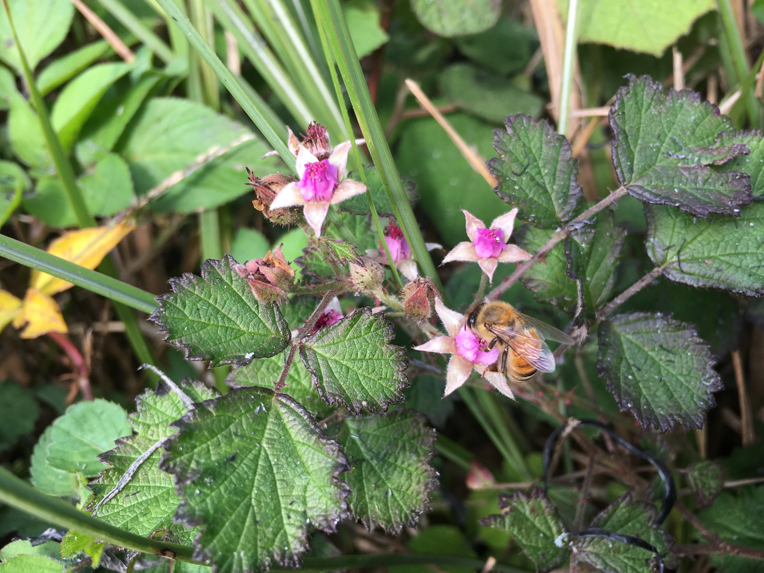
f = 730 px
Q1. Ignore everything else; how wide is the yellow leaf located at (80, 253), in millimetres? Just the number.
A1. 8

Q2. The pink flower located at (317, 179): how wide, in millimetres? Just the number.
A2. 14

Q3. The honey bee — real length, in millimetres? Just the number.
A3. 14

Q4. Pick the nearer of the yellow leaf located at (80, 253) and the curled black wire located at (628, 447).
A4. curled black wire

